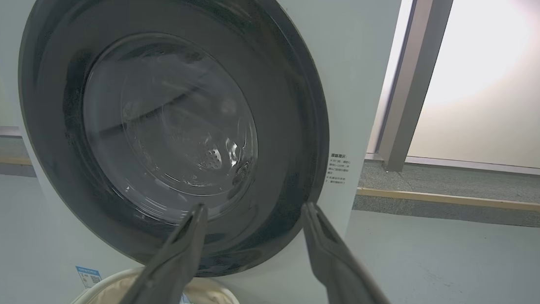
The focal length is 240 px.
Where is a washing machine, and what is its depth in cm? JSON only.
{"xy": [198, 101], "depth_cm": 38.8}
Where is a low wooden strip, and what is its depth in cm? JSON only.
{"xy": [433, 197], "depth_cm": 106.3}
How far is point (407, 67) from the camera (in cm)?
112.4
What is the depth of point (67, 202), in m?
0.454
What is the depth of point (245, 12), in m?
0.269
